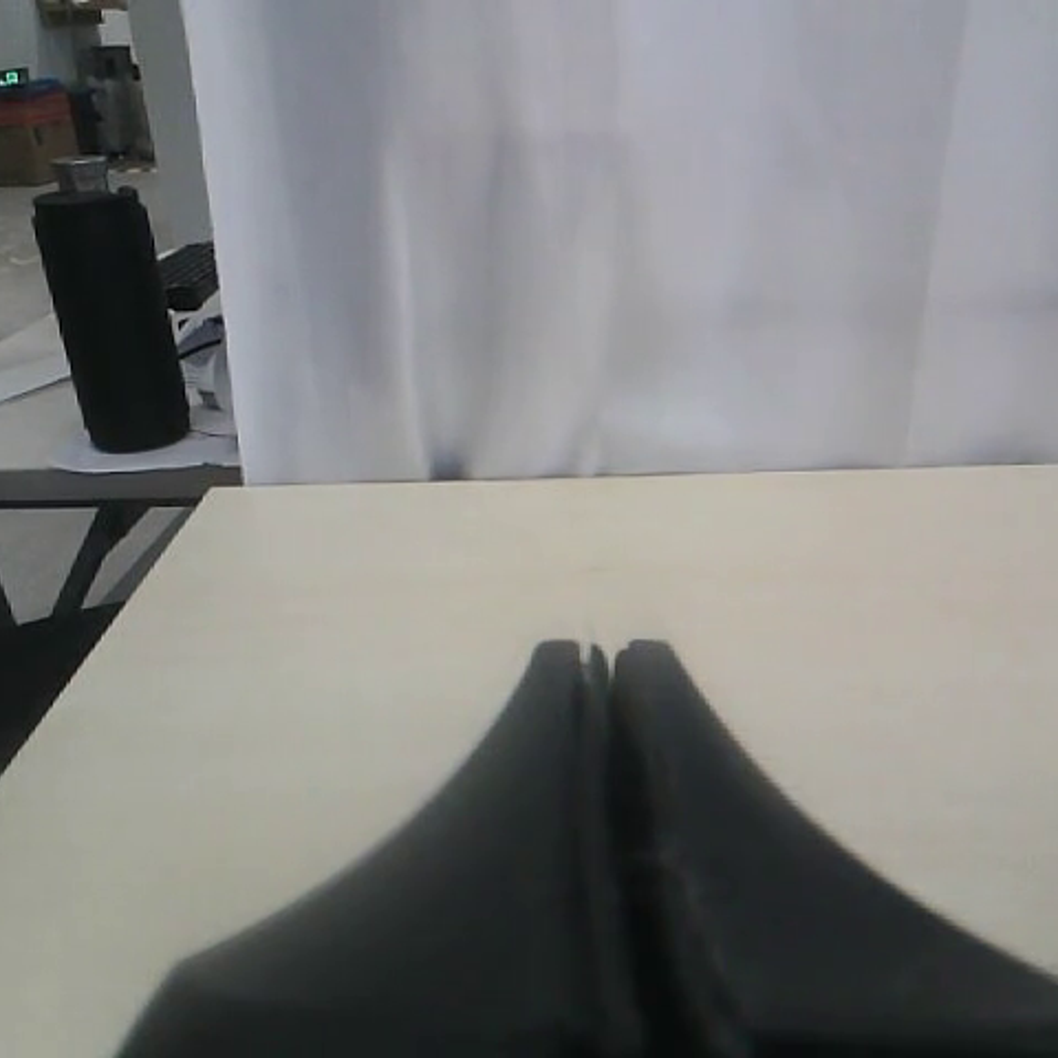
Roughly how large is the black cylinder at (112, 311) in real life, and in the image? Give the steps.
Real size ≈ 17.0 cm
Endpoints: (84, 192), (144, 447)
Size in the image = √((144 - 84)² + (447 - 192)²) = 262 px
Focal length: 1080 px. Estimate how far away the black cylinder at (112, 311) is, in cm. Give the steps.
Depth = focal length × real size / size in the image = 1080 × 17.0 / 262 = 70.1 cm
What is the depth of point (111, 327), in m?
0.715
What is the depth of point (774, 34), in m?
0.573
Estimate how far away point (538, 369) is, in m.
0.654
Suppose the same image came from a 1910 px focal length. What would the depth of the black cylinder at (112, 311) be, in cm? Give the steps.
Depth = focal length × real size / size in the image = 1910 × 17.0 / 262 = 123.9 cm
